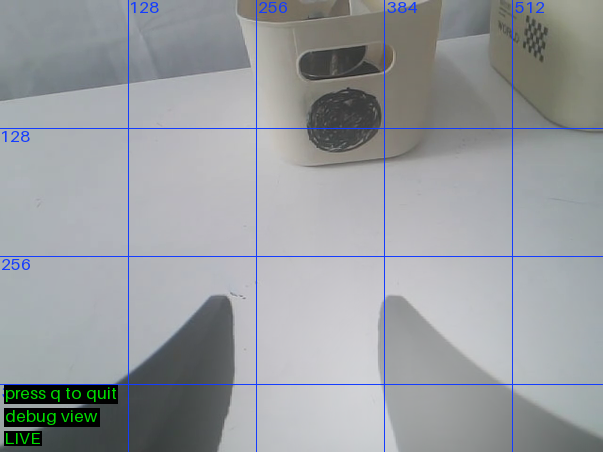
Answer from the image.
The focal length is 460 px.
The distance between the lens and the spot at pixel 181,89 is 65.0 cm.
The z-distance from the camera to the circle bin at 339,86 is 36.3 cm.
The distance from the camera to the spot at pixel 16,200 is 45.3 cm.
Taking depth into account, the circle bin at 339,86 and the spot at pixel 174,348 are 30.3 cm apart.
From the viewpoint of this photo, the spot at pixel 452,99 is 52.8 cm away.
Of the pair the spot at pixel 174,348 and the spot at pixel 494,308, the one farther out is the spot at pixel 494,308.
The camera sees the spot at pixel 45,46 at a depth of 67.1 cm.
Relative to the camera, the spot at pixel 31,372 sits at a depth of 28.7 cm.
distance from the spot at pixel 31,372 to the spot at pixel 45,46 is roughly 54.4 cm
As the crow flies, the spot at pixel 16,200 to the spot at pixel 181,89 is 27.5 cm.
